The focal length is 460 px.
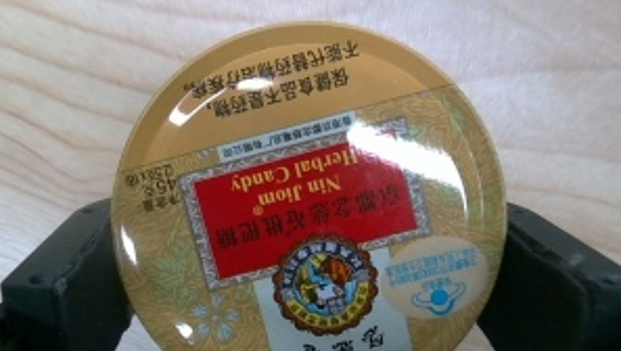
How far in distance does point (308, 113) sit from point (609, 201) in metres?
0.095

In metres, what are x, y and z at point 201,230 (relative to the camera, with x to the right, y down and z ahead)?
(-0.018, 0.009, 0.072)

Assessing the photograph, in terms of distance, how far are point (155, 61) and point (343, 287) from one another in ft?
0.249

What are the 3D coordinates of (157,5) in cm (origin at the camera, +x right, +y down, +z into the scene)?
(-3.8, -4.3, 11.2)

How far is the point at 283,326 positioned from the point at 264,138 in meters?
0.031

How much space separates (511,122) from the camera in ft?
0.400

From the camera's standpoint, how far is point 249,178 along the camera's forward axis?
73mm

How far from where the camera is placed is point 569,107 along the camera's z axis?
0.401 feet

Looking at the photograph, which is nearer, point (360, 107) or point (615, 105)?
point (360, 107)

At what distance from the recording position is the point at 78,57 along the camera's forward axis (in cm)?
11.2

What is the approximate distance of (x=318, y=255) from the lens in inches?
2.91

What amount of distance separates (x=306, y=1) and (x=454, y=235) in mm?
69

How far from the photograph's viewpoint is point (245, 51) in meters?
0.073

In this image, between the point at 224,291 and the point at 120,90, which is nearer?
the point at 224,291

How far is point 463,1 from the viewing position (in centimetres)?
11.7

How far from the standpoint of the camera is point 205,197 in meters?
0.072

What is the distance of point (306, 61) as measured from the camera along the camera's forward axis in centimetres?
7.4

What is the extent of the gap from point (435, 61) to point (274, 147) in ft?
0.205

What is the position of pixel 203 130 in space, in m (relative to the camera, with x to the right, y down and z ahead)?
(-0.017, -0.007, 0.072)

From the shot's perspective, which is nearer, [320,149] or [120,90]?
[320,149]

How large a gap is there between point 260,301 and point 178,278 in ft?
0.045
